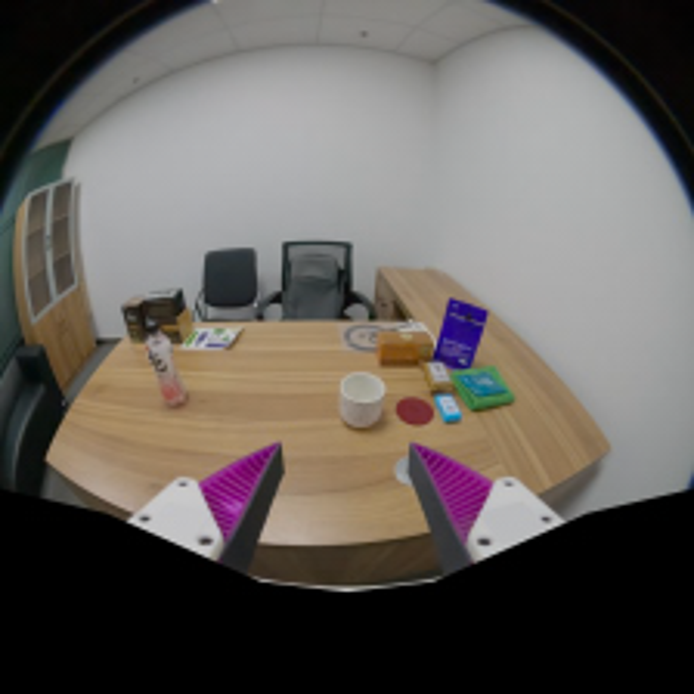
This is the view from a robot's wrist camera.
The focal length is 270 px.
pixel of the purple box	[463, 329]
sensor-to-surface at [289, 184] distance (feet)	5
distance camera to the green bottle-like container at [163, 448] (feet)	not visible
